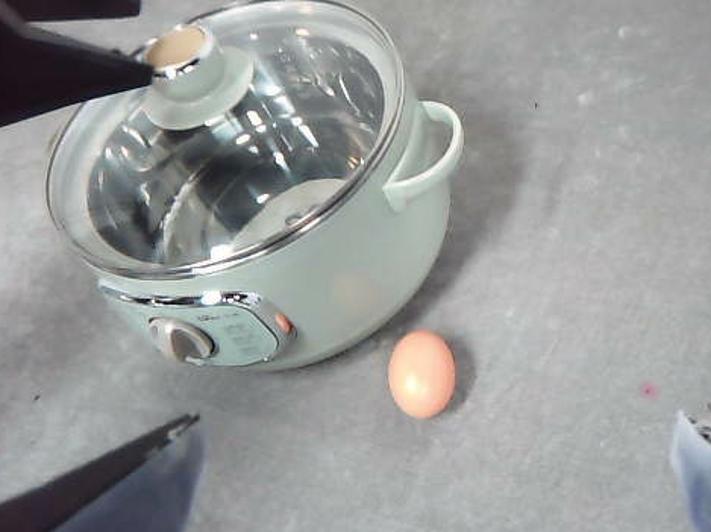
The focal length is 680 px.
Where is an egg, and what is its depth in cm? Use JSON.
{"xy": [422, 372], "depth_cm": 42.2}
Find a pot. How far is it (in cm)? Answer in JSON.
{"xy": [284, 266], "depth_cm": 38.4}
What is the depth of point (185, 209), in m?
0.515
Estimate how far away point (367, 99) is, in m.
0.472
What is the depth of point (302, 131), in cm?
51.8
